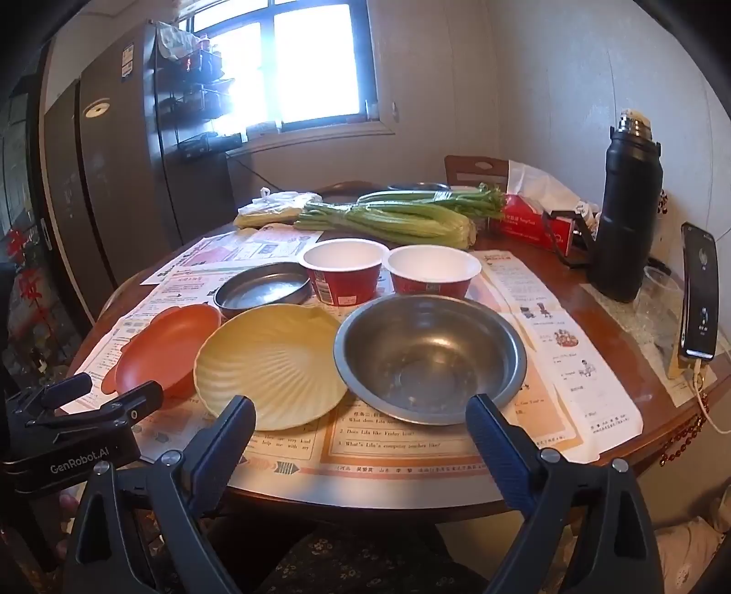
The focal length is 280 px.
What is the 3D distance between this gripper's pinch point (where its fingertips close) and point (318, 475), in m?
0.081

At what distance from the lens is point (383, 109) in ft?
3.767

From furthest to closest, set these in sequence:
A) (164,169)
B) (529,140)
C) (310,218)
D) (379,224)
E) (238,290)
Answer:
(529,140) → (164,169) → (310,218) → (379,224) → (238,290)

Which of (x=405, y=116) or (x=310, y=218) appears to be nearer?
(x=310, y=218)

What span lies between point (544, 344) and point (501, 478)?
0.225 m

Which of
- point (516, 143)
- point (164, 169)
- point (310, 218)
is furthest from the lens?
point (516, 143)

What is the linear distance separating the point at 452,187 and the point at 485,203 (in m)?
0.300

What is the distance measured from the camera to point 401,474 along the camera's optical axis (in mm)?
161

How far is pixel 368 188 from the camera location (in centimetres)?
133.0

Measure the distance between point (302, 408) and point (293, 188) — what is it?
57.55 inches

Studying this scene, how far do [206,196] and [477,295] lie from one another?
4.237 ft

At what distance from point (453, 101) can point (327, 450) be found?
163.2 centimetres

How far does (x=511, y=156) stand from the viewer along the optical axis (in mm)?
1152

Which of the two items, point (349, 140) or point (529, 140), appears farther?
point (349, 140)

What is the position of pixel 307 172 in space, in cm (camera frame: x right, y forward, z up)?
(-29.6, 134.2, 79.7)

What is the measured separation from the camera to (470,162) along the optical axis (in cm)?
112.4

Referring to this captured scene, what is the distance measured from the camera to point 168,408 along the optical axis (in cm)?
21.0

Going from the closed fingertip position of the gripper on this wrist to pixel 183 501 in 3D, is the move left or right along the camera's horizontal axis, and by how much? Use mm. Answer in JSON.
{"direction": "left", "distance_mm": 48}

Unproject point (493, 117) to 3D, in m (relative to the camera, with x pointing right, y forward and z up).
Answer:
(0.726, 1.126, 1.125)

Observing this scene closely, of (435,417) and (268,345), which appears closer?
(435,417)

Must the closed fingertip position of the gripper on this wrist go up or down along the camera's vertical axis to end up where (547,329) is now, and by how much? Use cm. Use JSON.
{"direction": "up", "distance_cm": 2.6}

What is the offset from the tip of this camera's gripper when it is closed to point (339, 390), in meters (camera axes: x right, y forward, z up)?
(-0.019, 0.078, -0.017)

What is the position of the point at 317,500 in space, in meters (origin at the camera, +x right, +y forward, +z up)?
(-0.028, 0.149, -0.114)

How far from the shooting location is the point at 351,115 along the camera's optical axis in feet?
3.979

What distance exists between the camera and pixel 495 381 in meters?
0.199

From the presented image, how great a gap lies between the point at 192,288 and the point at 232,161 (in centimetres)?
126.2

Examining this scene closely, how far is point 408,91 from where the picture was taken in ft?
3.541
